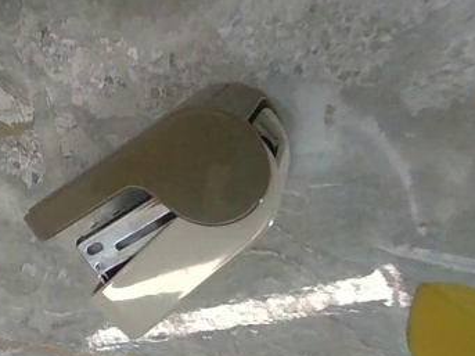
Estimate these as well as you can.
* **the stapler size along longest axis:** 58 mm
* **the stapler grasp width:** 36 mm
* **the stapler depth (from camera):** 116 mm
